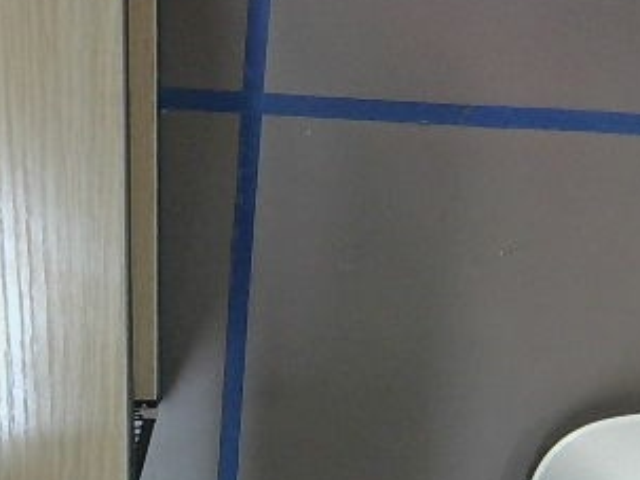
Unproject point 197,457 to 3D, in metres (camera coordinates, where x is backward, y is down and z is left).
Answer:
(-0.473, 0.107, 0.060)

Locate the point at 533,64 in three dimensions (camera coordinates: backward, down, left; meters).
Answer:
(-0.489, -0.082, -0.100)

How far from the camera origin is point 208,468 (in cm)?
47.4

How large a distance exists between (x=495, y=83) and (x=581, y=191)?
67 millimetres

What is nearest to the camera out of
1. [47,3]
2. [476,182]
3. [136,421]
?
[47,3]

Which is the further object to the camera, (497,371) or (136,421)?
(497,371)

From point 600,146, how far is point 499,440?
15.0 centimetres

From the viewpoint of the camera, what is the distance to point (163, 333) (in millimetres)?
468

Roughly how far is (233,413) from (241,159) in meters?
0.123

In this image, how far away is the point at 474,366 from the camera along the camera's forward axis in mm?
489

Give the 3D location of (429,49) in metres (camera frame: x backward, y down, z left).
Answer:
(-0.483, -0.089, -0.051)

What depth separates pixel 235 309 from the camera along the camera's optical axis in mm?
474

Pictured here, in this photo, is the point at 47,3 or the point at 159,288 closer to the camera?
the point at 47,3

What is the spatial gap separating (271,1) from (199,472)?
0.750 ft

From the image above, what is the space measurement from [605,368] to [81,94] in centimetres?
28.6

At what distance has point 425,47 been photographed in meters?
0.483

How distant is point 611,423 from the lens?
0.482m

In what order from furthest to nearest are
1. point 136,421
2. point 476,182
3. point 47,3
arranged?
point 476,182
point 136,421
point 47,3

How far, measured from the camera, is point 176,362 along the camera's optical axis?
1.542 ft

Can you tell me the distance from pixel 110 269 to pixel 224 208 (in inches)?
3.91

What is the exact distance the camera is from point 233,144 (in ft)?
1.549

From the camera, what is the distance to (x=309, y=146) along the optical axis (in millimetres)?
477
